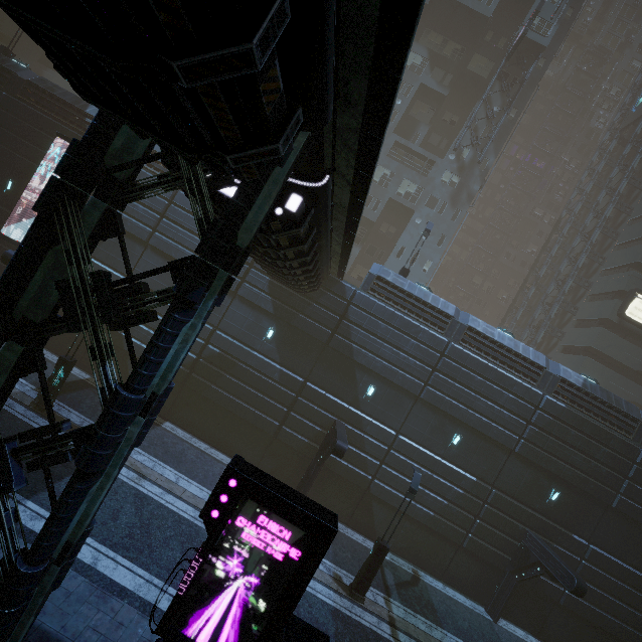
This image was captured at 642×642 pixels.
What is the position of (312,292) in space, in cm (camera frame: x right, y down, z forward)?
(-48, -156, 1769)

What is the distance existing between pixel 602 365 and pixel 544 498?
18.3 metres

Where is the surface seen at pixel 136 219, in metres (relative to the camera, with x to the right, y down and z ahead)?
(-10.90, -5.95, 19.00)

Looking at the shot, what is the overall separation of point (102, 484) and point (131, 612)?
5.70m

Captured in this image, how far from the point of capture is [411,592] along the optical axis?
15.6 meters

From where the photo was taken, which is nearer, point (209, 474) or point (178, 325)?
point (178, 325)

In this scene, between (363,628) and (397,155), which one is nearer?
(363,628)

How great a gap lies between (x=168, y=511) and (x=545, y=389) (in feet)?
65.3

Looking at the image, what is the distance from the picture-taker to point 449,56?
3334 cm

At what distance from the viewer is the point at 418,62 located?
3334 centimetres

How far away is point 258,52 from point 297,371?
16732mm

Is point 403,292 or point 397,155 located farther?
point 397,155

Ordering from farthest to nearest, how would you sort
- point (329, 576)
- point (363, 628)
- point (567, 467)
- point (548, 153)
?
1. point (548, 153)
2. point (567, 467)
3. point (329, 576)
4. point (363, 628)

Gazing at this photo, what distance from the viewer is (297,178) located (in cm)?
652

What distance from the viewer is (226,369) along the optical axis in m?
18.4

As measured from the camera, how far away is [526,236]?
186 feet

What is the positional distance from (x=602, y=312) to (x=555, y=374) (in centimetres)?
1814

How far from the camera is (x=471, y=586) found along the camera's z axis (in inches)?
705

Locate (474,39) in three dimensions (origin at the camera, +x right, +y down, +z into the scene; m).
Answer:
(15.55, -28.49, 32.69)

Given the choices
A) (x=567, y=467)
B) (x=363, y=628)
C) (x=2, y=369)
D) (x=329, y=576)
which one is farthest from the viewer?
(x=567, y=467)

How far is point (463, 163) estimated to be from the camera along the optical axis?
108 feet

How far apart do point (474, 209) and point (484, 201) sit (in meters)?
2.53

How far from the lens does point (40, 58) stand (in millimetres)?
34236
